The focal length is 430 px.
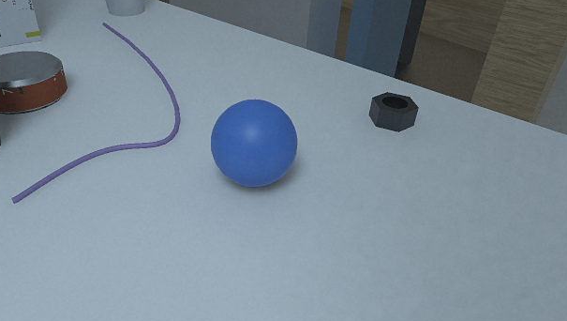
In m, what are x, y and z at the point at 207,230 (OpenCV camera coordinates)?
(-0.053, 0.048, 0.298)

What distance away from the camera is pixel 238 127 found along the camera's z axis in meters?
0.299

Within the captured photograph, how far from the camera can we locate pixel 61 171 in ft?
1.088

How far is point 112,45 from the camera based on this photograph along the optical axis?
557mm

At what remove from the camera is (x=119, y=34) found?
58.0cm

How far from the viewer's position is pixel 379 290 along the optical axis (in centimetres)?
26.9

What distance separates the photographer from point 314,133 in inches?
16.12

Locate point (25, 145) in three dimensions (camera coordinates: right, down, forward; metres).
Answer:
(-0.227, -0.013, 0.362)

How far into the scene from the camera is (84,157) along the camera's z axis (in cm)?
34.7

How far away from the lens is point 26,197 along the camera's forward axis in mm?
310

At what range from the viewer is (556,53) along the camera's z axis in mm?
1440

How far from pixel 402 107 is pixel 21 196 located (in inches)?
13.71

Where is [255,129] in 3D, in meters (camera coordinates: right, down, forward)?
(-0.020, -0.021, 0.297)
